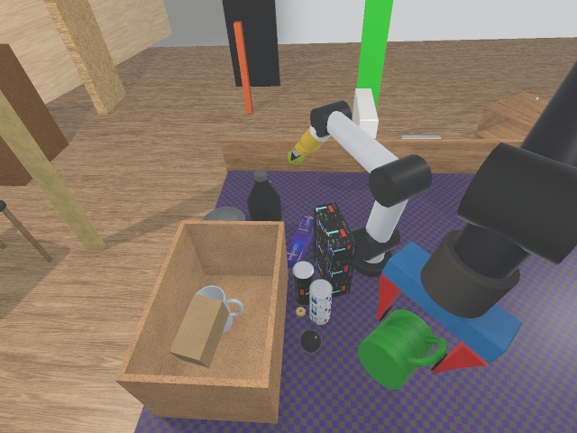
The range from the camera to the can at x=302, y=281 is 78.8 cm.
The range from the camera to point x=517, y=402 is 68.4 cm.
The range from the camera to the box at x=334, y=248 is 73.6 cm.
